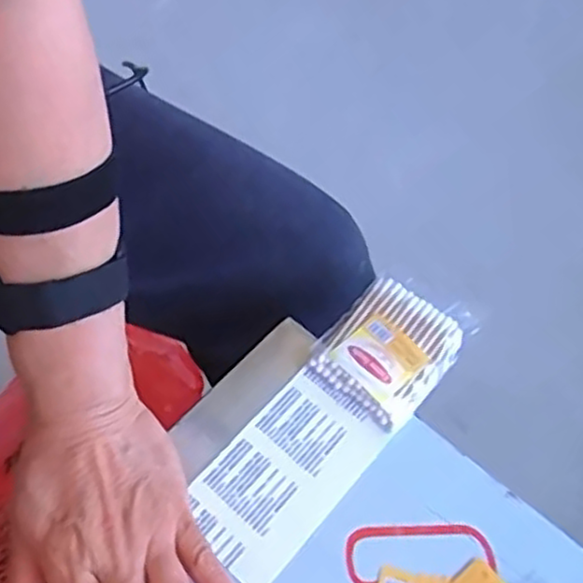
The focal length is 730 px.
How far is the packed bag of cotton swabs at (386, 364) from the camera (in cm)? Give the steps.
Endpoints: (428, 301), (349, 402)
Physical size: about 7.1 cm
Size in the image = sqrt((428 - 349)^2 + (402 - 301)^2) = 128 px
Distance = focal length * physical size / size in the image = 730 * 7.1 / 128 = 40.5 cm
